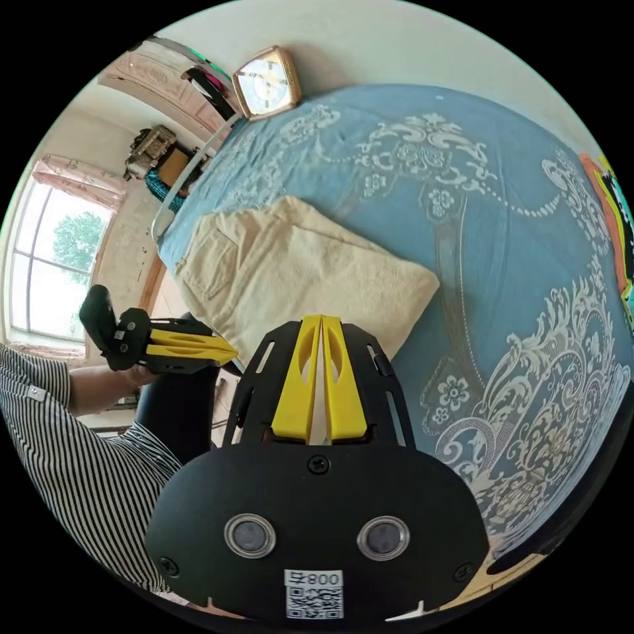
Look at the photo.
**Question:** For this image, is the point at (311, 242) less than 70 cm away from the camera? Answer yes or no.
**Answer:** Yes.

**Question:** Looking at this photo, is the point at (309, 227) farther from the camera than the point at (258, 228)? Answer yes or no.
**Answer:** No.

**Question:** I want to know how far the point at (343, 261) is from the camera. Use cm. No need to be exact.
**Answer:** 29 cm.

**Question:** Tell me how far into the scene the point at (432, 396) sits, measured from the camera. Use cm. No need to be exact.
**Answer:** 21 cm.

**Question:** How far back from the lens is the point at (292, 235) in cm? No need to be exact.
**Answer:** 34 cm.

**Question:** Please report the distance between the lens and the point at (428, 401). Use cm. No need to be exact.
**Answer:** 21 cm.

